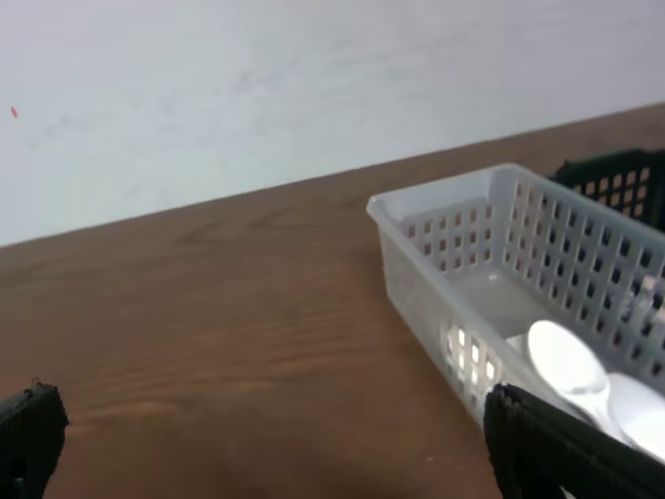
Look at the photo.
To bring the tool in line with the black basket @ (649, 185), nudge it right.
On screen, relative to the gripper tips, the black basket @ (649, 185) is higher.
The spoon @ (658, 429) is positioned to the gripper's right.
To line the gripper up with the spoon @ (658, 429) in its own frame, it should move 21.4 cm right and 12.4 cm down.
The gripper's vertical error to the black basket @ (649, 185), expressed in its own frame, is 3.5 cm down.
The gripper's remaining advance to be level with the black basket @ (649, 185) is 26.6 cm.
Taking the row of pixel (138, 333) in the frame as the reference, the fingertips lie below it.
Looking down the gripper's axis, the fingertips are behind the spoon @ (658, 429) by 10.7 cm.
